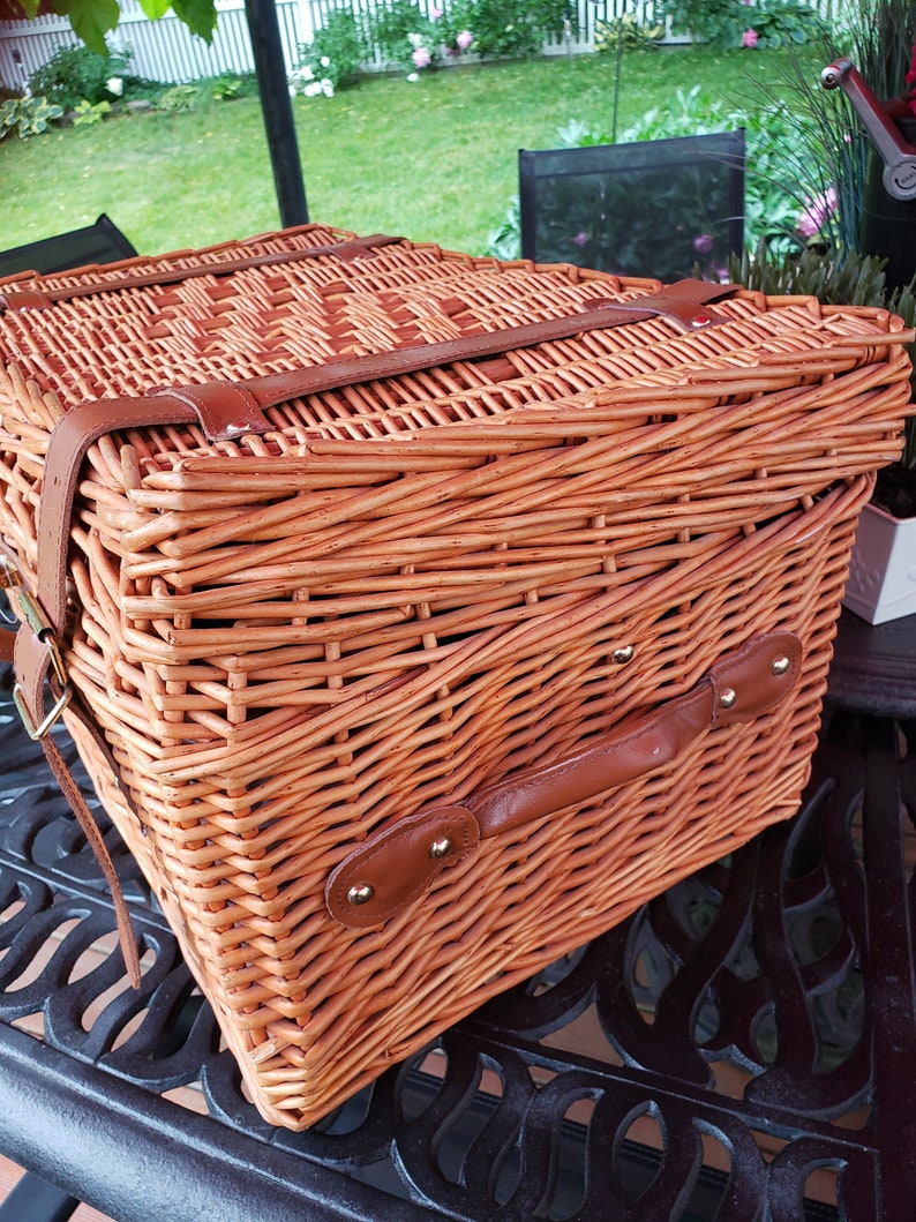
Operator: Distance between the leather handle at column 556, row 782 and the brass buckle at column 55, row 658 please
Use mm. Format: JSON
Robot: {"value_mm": 175}
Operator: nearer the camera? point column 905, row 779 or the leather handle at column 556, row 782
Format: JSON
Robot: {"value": "leather handle at column 556, row 782"}
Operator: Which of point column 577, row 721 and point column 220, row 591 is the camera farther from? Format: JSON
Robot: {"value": "point column 577, row 721"}
